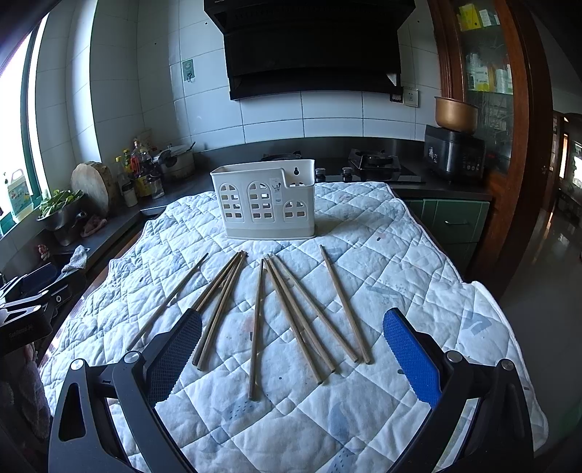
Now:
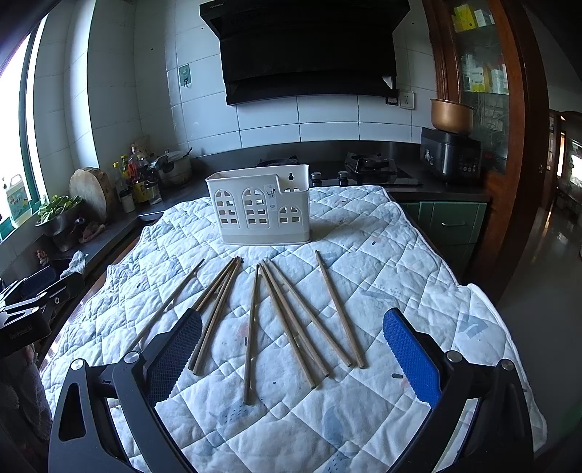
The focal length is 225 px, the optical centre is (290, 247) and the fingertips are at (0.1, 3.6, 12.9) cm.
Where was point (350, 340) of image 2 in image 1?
[356, 336]
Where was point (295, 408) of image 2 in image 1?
[301, 404]
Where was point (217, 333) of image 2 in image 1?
[221, 328]
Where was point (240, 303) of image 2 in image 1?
[245, 298]
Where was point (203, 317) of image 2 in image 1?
[207, 312]
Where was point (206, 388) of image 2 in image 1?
[210, 384]
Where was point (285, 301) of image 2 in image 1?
[291, 295]
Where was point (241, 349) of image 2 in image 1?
[246, 343]
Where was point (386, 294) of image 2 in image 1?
[392, 290]
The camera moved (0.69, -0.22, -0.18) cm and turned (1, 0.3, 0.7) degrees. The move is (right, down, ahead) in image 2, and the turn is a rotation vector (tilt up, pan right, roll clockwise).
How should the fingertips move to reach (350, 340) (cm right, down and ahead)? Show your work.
Same point in image 1: (356, 336)
Lens distortion: small
Without the rotation = (356, 336) rotated by (-1, -0.3, -0.7) degrees = (356, 340)
Shift in x = 356 − 350 = 6 px, too small to triangulate
Estimated depth ≈ 24.2 cm
Right of the camera ≈ 7.1 cm
Down from the camera ≈ 11.0 cm
Offset = (right, down, depth) − fingertips = (7.1, 11.0, 24.2) − (0.1, 3.6, 12.9) = (7.0, 7.4, 11.3) cm
Would closing now pinch that exact spot? no
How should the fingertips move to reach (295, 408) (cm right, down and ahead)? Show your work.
Same point in image 1: (301, 404)
Lens distortion: too large to triangulate
Estimated depth ≈ 18.2 cm
Right of the camera ≈ 0.5 cm
Down from the camera ≈ 16.0 cm
Offset = (right, down, depth) − fingertips = (0.5, 16.0, 18.2) − (0.1, 3.6, 12.9) = (0.4, 12.4, 5.3) cm
Would closing now pinch that exact spot? no
